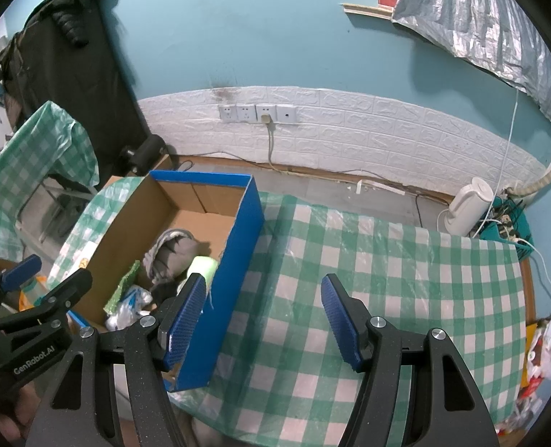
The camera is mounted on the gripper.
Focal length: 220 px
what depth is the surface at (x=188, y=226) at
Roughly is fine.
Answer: Roughly 431 millimeters.
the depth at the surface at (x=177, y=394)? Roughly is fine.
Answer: Maybe 234 millimeters.
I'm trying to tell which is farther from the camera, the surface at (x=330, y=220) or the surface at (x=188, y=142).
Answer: The surface at (x=188, y=142) is further.
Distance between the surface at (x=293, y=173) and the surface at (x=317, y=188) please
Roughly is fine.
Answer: Just about 146 millimeters.
